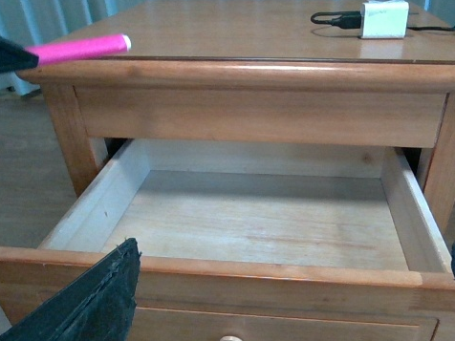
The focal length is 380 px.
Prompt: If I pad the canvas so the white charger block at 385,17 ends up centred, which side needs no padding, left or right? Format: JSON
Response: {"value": "left"}

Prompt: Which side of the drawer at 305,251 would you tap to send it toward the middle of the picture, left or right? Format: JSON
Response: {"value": "right"}

